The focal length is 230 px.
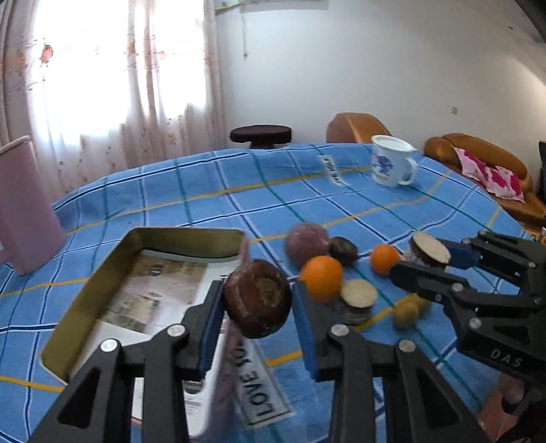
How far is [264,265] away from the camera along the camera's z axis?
0.380ft

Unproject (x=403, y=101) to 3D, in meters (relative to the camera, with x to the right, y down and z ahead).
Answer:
(1.517, -1.381, 2.045)

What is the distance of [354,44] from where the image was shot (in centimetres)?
181.4

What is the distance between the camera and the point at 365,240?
288 mm

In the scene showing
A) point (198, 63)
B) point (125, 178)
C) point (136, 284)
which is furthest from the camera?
point (198, 63)

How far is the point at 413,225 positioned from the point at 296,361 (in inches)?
11.10

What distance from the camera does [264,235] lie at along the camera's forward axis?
30.2 centimetres

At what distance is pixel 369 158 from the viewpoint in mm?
521

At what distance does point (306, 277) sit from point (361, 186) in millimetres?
327

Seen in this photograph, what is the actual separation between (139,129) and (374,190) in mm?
1309

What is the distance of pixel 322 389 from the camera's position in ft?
0.432

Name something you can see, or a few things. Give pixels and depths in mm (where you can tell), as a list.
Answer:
- purple fruit (307,243): 228 mm
- sofa (491,161)
- dark brown fruit (257,298): 103 mm
- cloth-covered desk (264,198): 394 mm

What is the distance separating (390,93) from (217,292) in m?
2.788

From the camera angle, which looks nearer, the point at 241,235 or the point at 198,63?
the point at 241,235

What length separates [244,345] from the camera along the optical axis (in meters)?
0.169

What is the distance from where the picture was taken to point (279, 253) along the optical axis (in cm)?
27.0

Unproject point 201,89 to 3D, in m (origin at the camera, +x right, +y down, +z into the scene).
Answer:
(-0.653, -1.258, 1.824)

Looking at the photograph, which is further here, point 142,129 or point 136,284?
point 142,129
